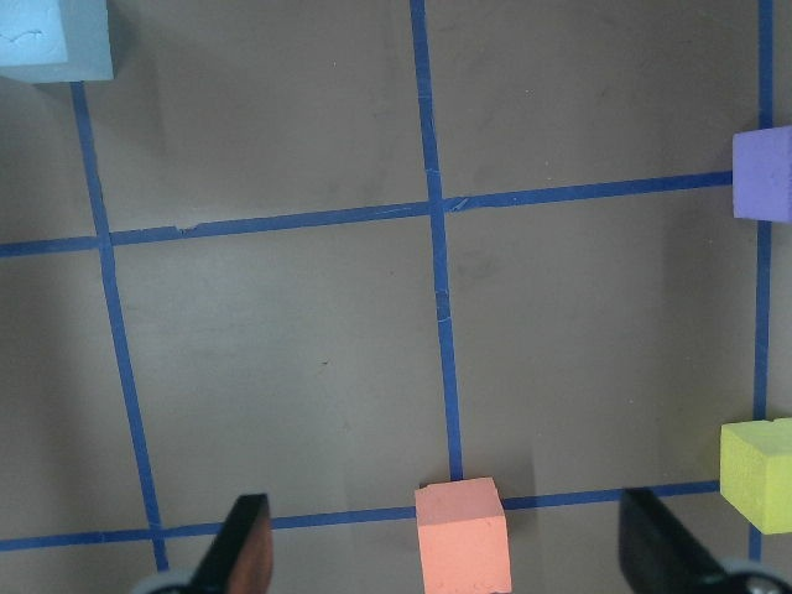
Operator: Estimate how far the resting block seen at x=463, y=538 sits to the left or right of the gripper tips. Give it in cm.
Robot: right 3
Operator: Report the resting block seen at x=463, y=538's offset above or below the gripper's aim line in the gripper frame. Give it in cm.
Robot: down 14
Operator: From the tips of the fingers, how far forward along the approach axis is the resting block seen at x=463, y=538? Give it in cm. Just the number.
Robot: 22
